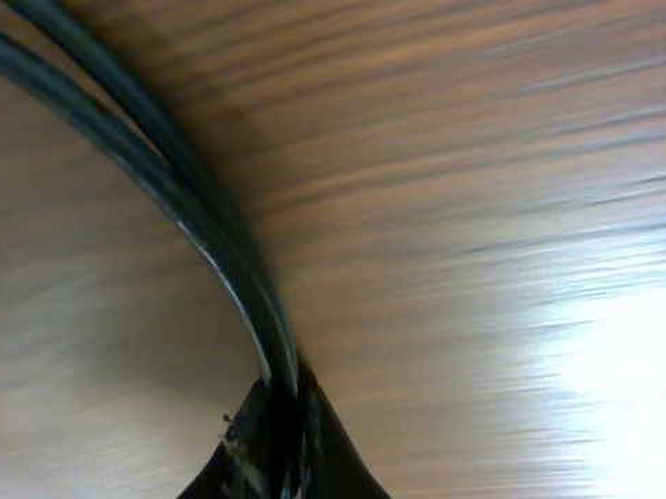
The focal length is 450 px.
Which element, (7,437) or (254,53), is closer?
(254,53)

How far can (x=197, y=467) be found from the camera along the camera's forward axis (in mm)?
105

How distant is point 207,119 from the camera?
7.1cm

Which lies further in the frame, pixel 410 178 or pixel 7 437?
pixel 7 437

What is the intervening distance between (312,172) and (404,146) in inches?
0.59

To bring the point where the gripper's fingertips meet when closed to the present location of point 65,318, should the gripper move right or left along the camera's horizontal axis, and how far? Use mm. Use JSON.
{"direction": "left", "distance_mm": 47}

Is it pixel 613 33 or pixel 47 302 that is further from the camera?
pixel 47 302

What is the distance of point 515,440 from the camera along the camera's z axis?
0.096m

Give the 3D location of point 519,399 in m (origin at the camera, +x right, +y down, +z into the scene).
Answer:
(0.036, 0.029, 0.092)

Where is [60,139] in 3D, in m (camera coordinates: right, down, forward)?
(-0.047, -0.019, 0.073)

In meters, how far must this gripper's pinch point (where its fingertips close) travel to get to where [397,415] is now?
0.022

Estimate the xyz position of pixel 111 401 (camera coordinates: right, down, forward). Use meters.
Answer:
(-0.050, 0.034, 0.098)

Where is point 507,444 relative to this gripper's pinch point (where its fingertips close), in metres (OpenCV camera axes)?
(0.045, 0.006, 0.002)

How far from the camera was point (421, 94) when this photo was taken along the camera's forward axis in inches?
2.69

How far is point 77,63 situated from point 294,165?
0.037 meters

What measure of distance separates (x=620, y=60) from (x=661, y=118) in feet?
0.036

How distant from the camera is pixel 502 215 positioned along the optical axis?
7.6 cm

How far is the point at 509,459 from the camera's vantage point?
0.098 metres

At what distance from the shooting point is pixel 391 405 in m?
0.094

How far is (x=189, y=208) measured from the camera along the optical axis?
0.074 metres

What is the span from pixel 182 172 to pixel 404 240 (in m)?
0.039

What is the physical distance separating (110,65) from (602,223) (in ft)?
0.267

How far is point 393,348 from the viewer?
0.088 metres

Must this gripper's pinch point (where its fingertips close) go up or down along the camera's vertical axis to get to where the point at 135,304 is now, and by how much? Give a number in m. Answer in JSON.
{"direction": "up", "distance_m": 0.023}

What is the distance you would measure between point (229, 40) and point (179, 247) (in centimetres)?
3.6
